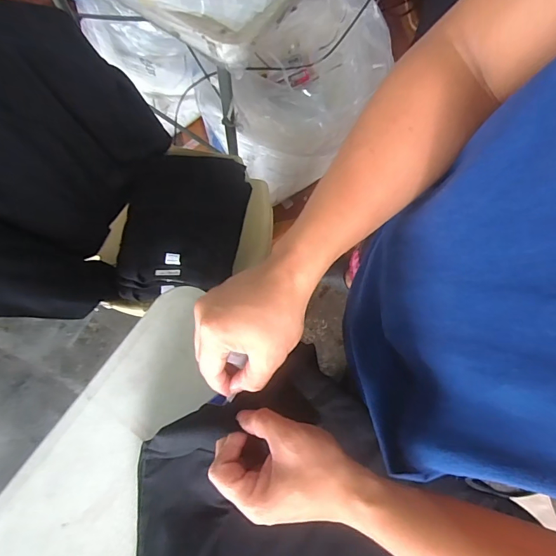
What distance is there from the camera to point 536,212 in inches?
8.16

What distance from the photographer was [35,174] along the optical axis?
28.32 inches

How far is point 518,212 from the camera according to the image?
8.61 inches

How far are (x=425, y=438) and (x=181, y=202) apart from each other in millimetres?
669

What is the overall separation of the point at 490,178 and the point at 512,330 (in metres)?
0.089

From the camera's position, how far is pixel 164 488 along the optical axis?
433 mm

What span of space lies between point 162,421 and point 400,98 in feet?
1.375

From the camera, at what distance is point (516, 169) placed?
0.212m

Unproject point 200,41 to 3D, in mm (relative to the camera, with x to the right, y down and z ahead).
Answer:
(-125, -380, 642)

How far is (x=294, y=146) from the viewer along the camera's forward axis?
996mm

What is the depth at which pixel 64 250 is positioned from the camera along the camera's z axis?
76.8cm

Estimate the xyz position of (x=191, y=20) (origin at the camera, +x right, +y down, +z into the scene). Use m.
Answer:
(-0.135, -0.407, 0.631)

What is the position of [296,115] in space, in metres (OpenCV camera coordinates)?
(0.045, -0.387, 0.947)

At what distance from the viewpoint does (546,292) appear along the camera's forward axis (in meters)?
0.206

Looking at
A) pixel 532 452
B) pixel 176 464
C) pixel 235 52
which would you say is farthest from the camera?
pixel 235 52

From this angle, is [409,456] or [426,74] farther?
[409,456]

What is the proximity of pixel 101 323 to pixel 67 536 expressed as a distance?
0.905 meters

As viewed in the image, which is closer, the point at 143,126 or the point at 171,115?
the point at 143,126

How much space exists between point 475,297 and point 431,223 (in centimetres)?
6.8

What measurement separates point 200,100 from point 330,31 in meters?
0.413

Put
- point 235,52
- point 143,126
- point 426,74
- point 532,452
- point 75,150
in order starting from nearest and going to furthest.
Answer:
point 532,452, point 426,74, point 235,52, point 75,150, point 143,126

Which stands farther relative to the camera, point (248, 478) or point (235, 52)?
point (235, 52)

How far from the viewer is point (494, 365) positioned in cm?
23.9
